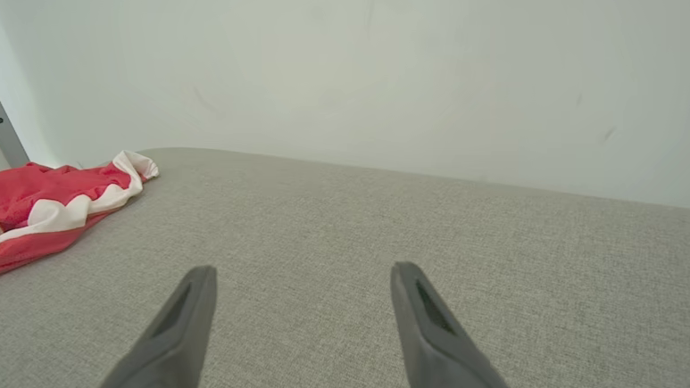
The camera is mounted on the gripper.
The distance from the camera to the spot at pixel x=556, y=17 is 18.9 in.
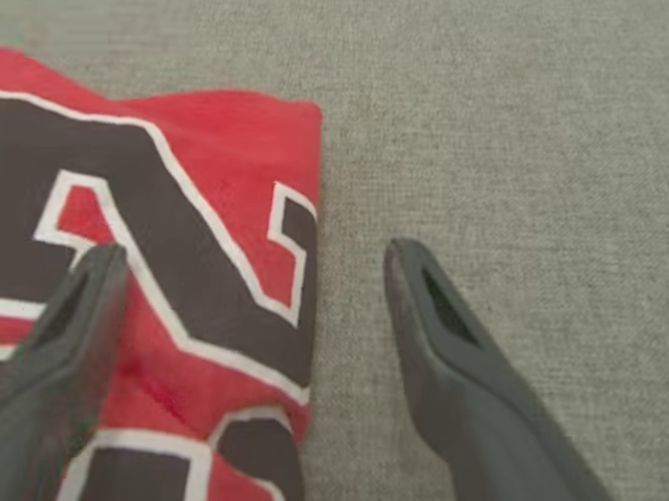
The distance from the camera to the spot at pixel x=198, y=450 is 3.7 in.
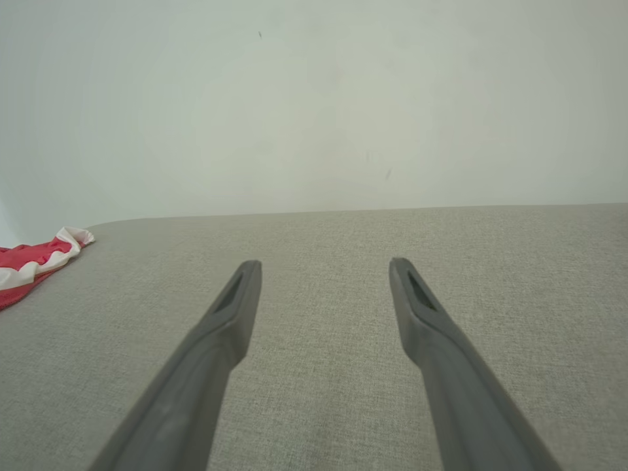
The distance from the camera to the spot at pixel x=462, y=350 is 2.7 in.
